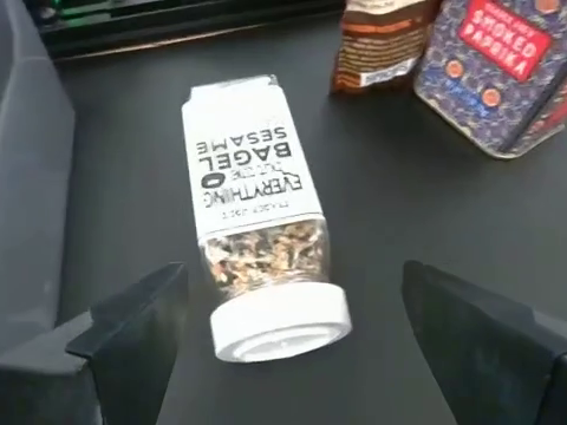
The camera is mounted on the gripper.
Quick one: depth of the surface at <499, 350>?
Roughly 7.3 cm
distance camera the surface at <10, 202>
Roughly 12.4 cm
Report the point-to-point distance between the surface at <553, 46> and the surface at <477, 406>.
Roughly 13.0 cm
